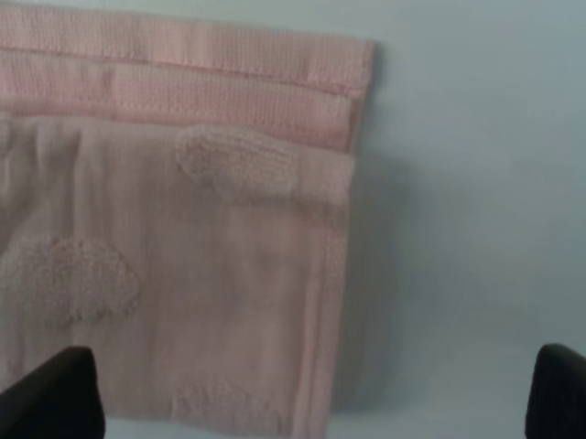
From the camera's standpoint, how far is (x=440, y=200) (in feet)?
0.627

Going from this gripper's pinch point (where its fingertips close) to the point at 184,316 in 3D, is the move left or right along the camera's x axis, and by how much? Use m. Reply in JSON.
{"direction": "left", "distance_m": 0.040}

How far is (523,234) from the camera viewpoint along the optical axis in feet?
0.628

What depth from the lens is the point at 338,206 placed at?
0.170 m

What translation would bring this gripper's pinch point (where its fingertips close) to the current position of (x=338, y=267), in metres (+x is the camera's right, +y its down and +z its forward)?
(0.010, -0.017, 0.055)

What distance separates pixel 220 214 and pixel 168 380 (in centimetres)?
5.8

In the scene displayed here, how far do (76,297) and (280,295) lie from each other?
0.215 feet

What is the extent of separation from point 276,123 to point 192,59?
35 mm

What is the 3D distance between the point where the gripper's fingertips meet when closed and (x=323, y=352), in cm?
6.0

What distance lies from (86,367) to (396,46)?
0.442 ft

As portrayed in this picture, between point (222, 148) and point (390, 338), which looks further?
point (390, 338)

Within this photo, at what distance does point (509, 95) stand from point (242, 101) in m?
0.088

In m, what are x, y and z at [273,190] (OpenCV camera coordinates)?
(-0.006, -0.010, 0.170)

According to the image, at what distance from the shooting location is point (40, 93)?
0.193 m

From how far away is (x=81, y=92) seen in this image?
0.628 feet

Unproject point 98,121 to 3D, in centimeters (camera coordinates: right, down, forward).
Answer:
(-6.1, -3.2, 17.5)

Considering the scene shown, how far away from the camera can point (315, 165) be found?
16.9 centimetres

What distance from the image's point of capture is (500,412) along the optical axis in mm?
205

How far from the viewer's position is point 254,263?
17.8 centimetres

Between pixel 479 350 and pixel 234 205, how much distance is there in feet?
0.340

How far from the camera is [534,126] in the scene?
18.4 centimetres

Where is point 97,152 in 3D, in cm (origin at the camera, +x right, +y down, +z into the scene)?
(-6.0, -2.2, 17.1)

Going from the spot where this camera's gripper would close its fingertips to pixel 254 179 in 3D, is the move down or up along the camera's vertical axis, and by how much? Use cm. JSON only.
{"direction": "up", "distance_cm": 4.4}
